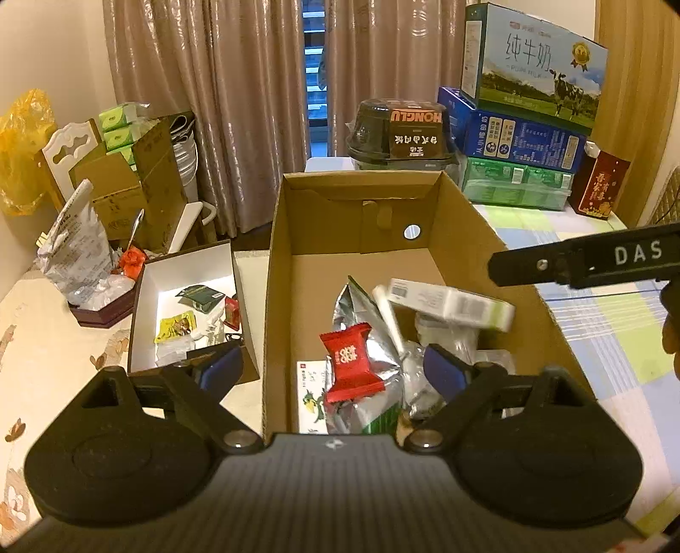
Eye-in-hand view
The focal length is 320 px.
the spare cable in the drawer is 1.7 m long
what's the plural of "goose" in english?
the plural of goose is geese.

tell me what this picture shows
a black gripper is held over an open cardboard box of packaged items, with more boxes and packages on the surfaces around it.

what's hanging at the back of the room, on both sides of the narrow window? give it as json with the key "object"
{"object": "curtains"}

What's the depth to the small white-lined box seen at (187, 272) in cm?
about 77.1 cm

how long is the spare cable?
the spare cable is 1.7 m long.

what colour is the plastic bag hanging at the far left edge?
the plastic bag is yellow.

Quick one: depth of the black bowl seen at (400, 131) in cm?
about 48.8 cm

